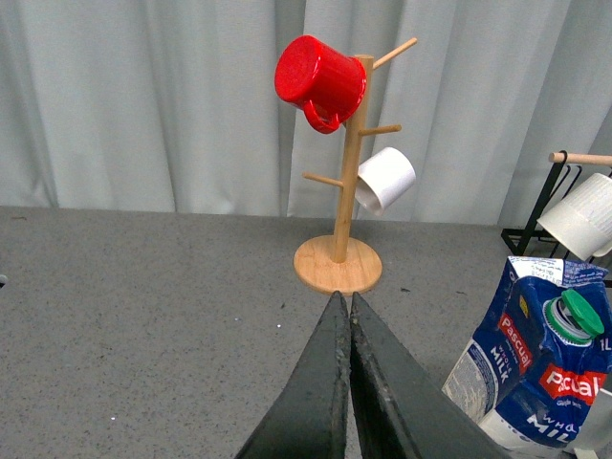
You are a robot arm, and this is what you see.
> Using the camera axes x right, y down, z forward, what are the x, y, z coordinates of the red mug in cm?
(1.4, -14.7, 36.3)
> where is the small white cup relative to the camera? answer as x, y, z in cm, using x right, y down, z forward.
(10.3, -7.3, 49.0)
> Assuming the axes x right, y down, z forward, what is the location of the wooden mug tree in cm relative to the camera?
(4.7, 3.4, 56.0)
